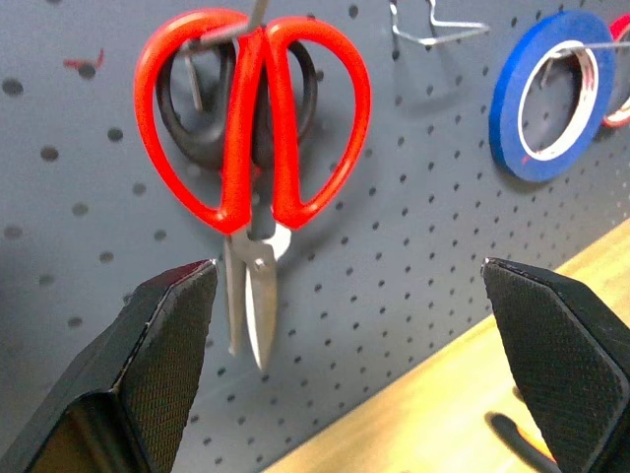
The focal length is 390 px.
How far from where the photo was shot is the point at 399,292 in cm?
29.3

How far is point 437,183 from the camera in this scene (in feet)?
0.866

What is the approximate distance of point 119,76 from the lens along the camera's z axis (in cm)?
15.3

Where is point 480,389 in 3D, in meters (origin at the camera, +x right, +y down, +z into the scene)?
(0.137, 0.125, 0.314)

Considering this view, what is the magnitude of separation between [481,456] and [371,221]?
18.9 centimetres

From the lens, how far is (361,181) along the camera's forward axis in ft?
0.755

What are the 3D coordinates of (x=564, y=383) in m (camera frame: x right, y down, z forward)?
(0.046, 0.027, 0.070)

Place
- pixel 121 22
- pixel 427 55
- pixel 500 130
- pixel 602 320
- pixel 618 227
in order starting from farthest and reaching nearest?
pixel 618 227
pixel 500 130
pixel 427 55
pixel 121 22
pixel 602 320

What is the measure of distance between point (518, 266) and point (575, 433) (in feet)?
0.121

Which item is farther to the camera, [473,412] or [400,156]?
[473,412]

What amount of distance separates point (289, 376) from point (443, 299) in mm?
145

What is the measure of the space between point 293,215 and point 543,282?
10.9 cm

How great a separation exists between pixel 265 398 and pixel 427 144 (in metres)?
0.203

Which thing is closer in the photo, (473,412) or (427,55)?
(427,55)

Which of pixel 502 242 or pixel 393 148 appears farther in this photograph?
pixel 502 242

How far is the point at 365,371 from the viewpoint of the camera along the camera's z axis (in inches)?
12.33

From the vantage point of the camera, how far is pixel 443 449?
0.281 m

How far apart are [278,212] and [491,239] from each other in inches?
9.05

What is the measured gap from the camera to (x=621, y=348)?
61 mm

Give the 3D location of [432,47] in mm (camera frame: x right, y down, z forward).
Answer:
(67, -107, 216)

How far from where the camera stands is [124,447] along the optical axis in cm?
6.1

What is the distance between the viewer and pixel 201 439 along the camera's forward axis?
0.836 ft

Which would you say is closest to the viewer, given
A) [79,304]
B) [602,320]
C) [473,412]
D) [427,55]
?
[602,320]
